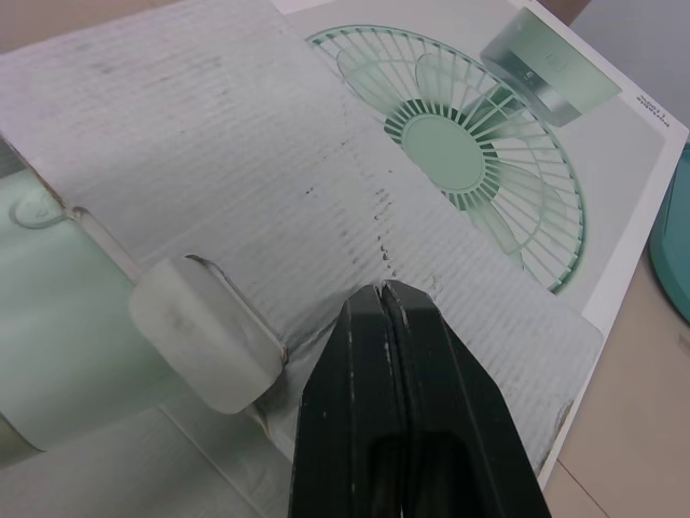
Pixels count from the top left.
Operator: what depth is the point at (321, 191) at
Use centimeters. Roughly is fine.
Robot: Its depth is about 11 centimeters.
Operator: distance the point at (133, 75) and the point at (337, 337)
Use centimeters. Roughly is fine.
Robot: 9 centimeters
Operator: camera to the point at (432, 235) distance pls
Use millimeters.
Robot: It's roughly 123 millimeters from the lens.
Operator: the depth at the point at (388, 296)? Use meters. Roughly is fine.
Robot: It's about 0.09 meters away.
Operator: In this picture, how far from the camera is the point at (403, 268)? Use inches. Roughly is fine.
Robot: It's roughly 5 inches from the lens.
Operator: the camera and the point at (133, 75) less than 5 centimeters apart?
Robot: No.
